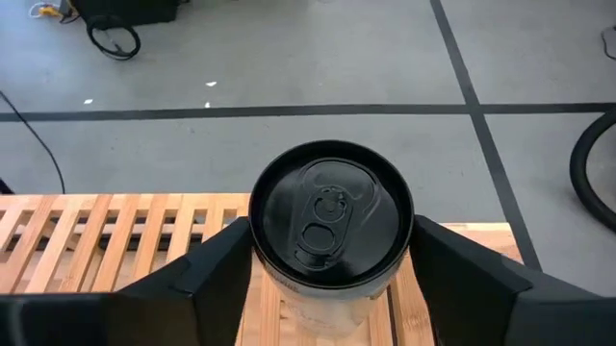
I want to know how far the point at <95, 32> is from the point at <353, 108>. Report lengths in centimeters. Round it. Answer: 182 cm
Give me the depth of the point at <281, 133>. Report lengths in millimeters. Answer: 1687 mm
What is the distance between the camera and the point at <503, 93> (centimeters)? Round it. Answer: 182 cm
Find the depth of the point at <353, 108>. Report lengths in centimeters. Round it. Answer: 177 cm
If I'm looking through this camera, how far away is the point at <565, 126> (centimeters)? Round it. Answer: 169 cm
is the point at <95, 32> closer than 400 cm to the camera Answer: Yes
